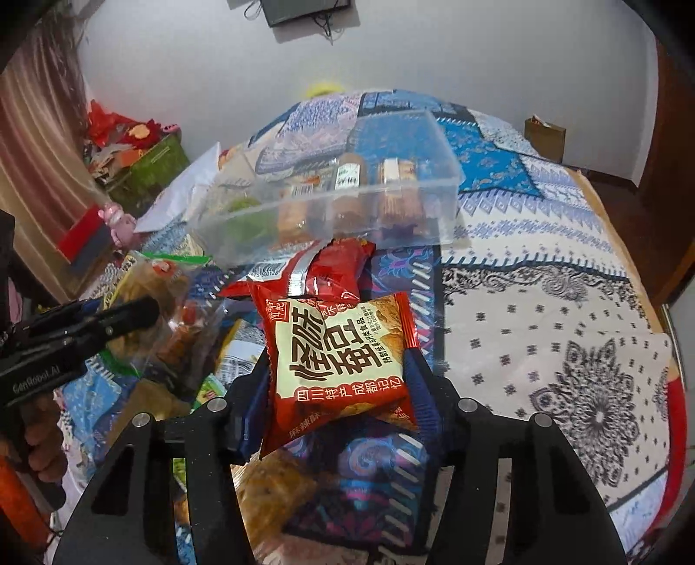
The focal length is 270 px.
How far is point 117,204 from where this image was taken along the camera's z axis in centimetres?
75.6

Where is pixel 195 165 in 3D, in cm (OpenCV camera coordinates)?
(-55.1, -46.8, 84.4)

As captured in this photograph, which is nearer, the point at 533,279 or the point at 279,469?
the point at 279,469

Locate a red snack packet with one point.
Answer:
(330, 265)

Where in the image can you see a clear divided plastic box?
(435, 204)

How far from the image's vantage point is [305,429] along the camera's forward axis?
0.10 metres

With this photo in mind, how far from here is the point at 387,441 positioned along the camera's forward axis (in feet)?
0.43

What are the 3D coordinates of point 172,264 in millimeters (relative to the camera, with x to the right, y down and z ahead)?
(-109, -16, 151)

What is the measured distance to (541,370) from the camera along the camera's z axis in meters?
0.12

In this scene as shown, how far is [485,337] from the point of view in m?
0.15

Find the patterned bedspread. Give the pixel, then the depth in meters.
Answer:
[543,304], 0.149 meters

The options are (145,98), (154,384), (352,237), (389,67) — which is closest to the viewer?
(154,384)

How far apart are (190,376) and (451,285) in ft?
0.74

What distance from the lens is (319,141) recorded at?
1.373 feet

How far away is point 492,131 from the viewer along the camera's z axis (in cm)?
37.4

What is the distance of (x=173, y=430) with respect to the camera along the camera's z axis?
6.1 cm

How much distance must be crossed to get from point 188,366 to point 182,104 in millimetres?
1726

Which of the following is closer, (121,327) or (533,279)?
(121,327)

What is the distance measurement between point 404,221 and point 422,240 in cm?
2.9

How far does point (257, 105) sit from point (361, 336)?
1552 millimetres
